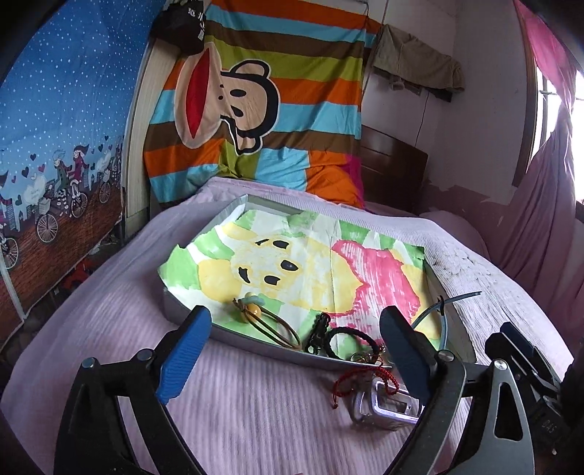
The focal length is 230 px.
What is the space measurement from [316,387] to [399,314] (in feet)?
0.335

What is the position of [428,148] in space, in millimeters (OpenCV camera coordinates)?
(1095, -795, 1452)

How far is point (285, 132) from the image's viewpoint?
1.204 meters

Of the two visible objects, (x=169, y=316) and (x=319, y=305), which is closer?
(x=169, y=316)

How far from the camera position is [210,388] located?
0.125 meters

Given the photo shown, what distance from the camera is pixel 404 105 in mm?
1322

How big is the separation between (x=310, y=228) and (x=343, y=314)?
0.161 metres

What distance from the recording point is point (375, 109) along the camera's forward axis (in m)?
1.354

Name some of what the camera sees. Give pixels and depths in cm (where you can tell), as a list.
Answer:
- black braided band (352,337)
- painted paper sheet (310,263): 30.2 cm
- yellow bead (250,314): 18.4 cm
- bed (255,420): 11.7 cm
- shallow silver tray (255,337)
- red cord bracelet (360,376)

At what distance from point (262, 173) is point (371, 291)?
941 millimetres

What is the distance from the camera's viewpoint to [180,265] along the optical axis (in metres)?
0.180

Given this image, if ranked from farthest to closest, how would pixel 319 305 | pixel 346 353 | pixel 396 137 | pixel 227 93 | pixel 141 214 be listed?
pixel 396 137, pixel 141 214, pixel 227 93, pixel 319 305, pixel 346 353

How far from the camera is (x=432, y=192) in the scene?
1.468 meters

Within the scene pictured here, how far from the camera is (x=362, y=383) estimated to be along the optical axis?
151mm

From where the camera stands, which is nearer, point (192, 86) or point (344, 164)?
point (192, 86)

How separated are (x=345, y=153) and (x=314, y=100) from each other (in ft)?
1.324

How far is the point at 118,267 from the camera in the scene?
21.3 centimetres

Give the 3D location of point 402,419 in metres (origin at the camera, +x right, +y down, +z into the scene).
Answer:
(0.083, 0.131, 0.117)
